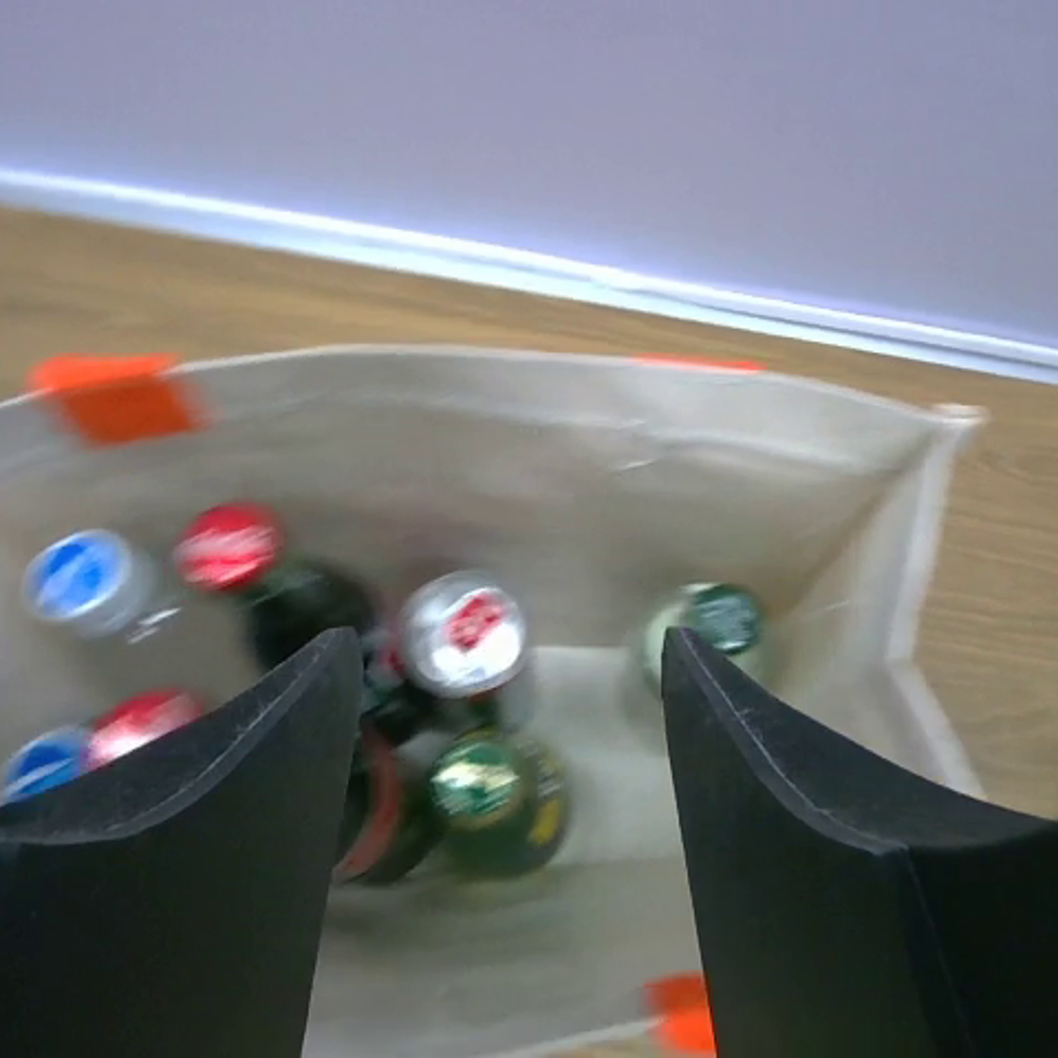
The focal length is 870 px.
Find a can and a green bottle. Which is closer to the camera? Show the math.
Can: at (153, 715), depth ≈ 19.3 cm
Green bottle: at (497, 783), depth ≈ 28.0 cm
Compare the depths: 19.3 < 28.0
Answer: can
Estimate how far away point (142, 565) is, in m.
0.298
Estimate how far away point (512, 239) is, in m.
0.576
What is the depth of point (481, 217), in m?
0.562
